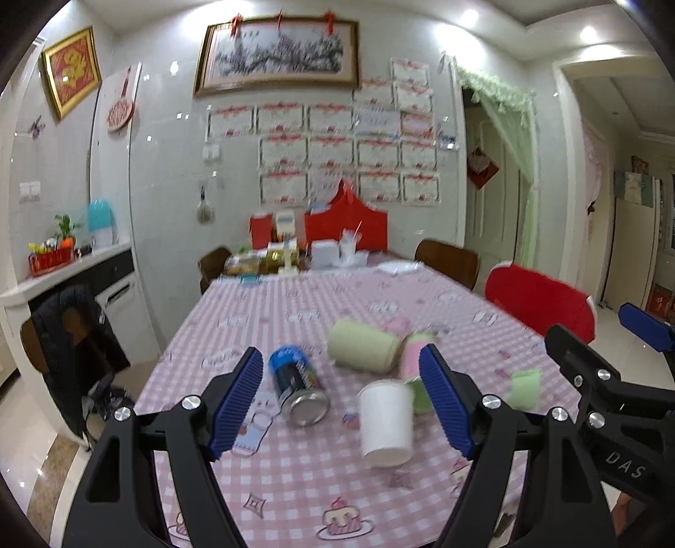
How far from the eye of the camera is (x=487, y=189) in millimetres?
2107

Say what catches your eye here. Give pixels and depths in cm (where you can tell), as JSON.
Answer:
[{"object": "jacketed chair", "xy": [72, 337]}, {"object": "pale green tube", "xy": [363, 352], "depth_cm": 40.0}, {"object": "white paper cup", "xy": [386, 422], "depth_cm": 25.2}, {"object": "pink checked tablecloth", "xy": [295, 485], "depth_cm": 22.0}, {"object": "blue can", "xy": [298, 386], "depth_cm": 30.0}]

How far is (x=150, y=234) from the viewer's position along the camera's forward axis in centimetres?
122.9

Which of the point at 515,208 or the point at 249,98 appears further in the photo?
the point at 515,208

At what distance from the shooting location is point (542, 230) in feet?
5.897

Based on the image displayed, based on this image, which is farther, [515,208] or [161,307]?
[515,208]

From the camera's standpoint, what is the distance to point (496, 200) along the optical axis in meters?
2.068

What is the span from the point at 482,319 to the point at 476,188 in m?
2.157

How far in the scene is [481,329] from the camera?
53.7cm

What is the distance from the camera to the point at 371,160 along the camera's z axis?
1395 mm

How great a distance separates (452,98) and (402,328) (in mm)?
1753

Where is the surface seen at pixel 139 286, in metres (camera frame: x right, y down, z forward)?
(-1.245, 0.027, 1.259)

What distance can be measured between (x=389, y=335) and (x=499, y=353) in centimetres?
25.0

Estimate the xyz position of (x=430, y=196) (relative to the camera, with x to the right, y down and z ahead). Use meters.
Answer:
(0.574, -0.544, 1.539)

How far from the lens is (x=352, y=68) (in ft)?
3.842

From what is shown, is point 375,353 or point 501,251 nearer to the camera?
point 375,353

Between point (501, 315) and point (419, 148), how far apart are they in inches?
49.12

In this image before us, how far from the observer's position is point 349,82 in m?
1.196
